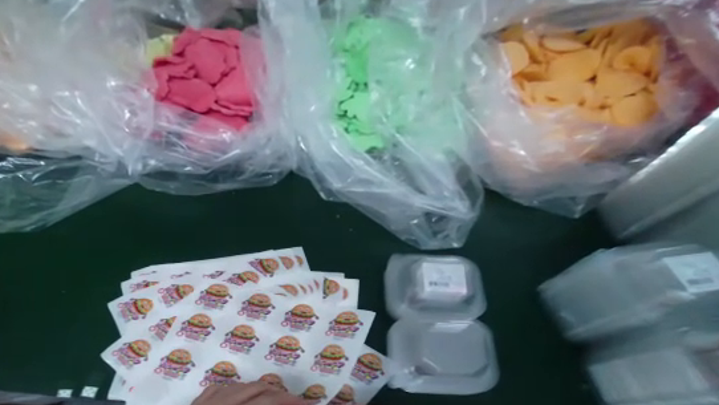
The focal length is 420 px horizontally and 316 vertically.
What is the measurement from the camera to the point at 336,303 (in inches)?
16.69

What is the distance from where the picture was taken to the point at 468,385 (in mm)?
352

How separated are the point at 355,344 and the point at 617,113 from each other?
0.514 metres

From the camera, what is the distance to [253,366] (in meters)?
0.360

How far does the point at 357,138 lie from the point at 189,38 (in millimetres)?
307

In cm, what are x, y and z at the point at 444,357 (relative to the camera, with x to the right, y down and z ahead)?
(7.3, 17.2, 34.7)

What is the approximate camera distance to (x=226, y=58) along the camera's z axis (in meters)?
0.633

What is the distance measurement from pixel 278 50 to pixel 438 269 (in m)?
0.368

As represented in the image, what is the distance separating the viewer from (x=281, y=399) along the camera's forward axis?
291 millimetres

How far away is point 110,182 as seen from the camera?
0.530 meters

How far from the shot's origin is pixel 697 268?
35.9 cm

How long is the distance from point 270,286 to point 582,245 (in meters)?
0.373

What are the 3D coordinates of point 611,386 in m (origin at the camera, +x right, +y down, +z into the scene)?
(0.221, 0.214, 0.377)

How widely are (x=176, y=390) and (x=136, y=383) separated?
0.138 ft

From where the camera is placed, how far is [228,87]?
620 millimetres

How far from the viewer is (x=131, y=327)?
1.225 ft

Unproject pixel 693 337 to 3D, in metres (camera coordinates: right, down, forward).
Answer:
(0.242, 0.134, 0.339)
